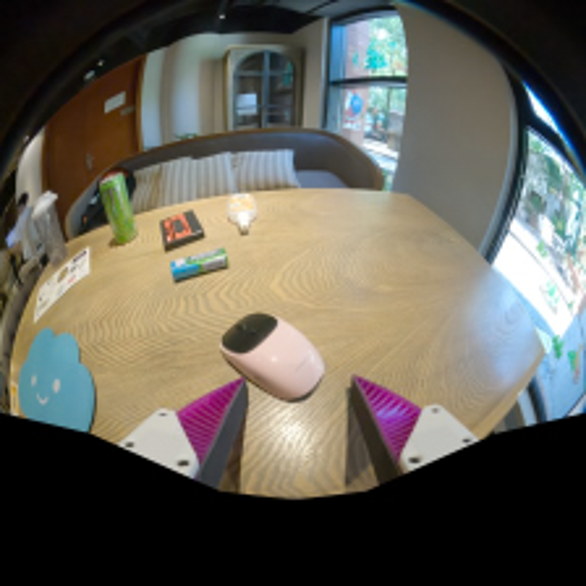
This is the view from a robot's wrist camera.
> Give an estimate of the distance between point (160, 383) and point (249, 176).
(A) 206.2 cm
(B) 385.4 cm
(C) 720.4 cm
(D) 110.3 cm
(D) 110.3 cm
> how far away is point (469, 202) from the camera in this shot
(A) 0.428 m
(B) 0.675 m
(B) 0.675 m
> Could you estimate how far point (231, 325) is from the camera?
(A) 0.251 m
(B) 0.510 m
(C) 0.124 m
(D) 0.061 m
(A) 0.251 m
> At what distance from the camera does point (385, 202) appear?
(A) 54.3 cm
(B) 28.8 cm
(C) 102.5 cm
(A) 54.3 cm
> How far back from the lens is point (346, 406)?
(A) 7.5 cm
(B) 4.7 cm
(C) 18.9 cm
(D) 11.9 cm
(C) 18.9 cm
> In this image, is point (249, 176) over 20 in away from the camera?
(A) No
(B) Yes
(B) Yes
